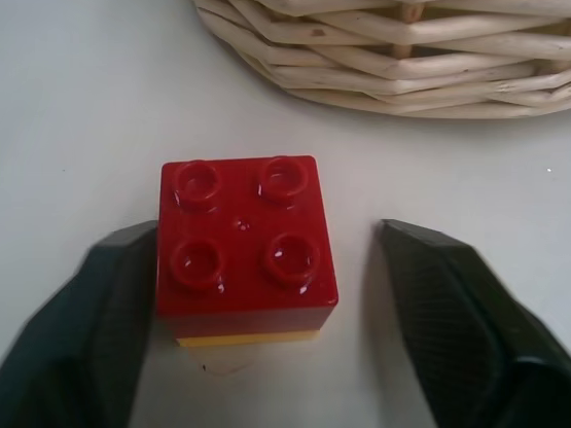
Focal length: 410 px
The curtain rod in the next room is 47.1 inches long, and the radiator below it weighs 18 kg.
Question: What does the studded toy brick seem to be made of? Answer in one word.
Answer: Plastic

Question: The small red cube at (243, 240): how wide?
Answer: Close to 1.3 inches.

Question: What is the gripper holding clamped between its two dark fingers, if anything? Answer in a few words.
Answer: Nothing, the fingers are open

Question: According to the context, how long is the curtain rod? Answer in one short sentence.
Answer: The curtain rod is 47.1 inches long.

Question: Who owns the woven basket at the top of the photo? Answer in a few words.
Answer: Can't tell from the photo

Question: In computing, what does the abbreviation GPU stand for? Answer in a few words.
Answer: Graphics processing unit

